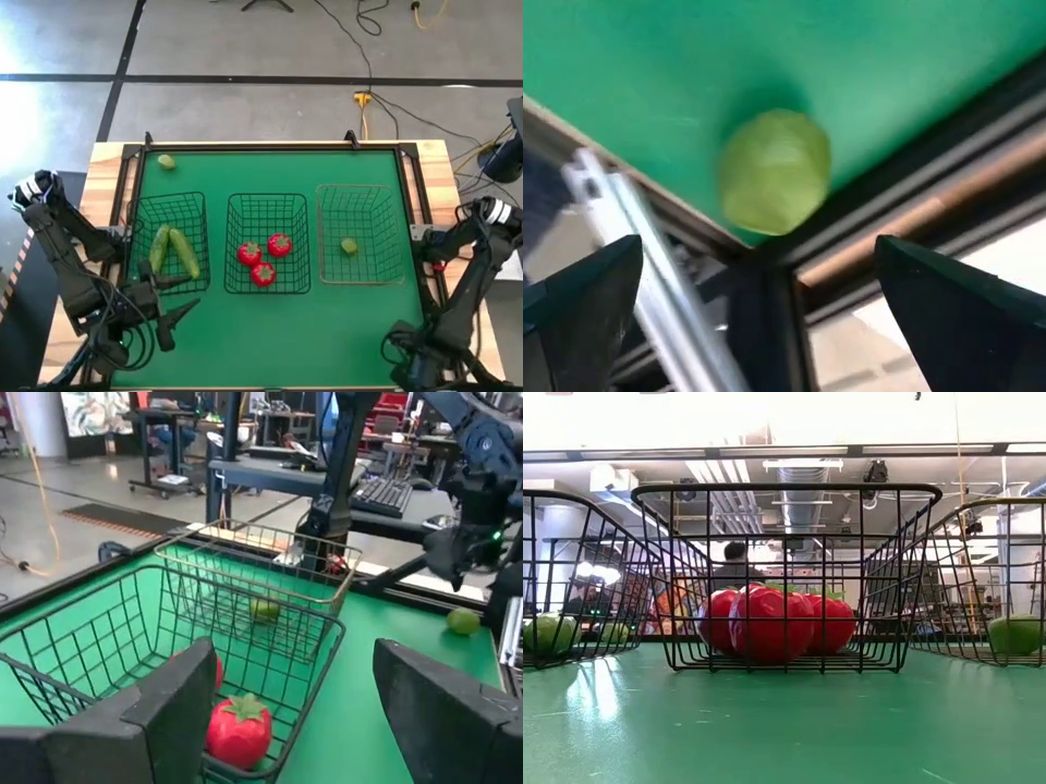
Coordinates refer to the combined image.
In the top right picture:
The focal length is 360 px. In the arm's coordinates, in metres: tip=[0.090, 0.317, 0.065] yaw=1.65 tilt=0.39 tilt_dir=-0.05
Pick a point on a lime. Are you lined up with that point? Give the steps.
Lime: at (775, 169)
Going straight down, the gripper lands at: (767, 195)
Gap right in the image ~ 0.003 m
Gap up in the image ~ 0.010 m
Image right, in the arm's axes = (cos(yaw), sin(yaw)) = (cos(1.65), sin(1.65)) = (-0.079, 0.997)
Image up, in the arm's axes = (-sin(yaw), cos(yaw)) = (-0.997, -0.079)
Move = gap right * image right + gap up * image up = 0.003 * (-0.079, 0.997) + 0.010 * (-0.997, -0.079) = (-0.010, 0.002) m
Goal = tip + move = (0.090, 0.317) + (-0.010, 0.002) = (0.080, 0.319) m
Distance to move = sqrt((-0.010)**2 + 0.002**2) = 0.010 m
Lined up (within 0.02 m)? 0.010 < 0.02, so yes
